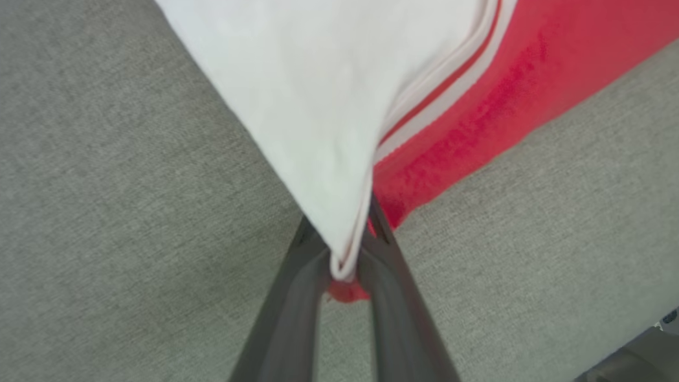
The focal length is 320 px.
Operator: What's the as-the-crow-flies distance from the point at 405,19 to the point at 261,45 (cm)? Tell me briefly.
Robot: It comes to 5.2 centimeters.
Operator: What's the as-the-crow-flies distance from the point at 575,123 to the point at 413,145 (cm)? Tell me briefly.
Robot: It comes to 6.9 centimeters.
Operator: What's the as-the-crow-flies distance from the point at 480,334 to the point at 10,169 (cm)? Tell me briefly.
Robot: It comes to 20.2 centimeters.
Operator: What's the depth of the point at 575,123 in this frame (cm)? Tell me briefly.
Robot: Close to 12.6 centimeters.
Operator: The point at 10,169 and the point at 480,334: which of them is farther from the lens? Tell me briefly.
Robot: the point at 480,334
